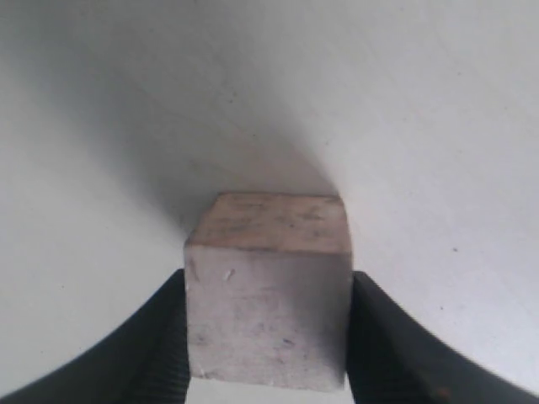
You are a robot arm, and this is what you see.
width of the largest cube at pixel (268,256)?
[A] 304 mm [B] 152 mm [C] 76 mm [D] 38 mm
[D]
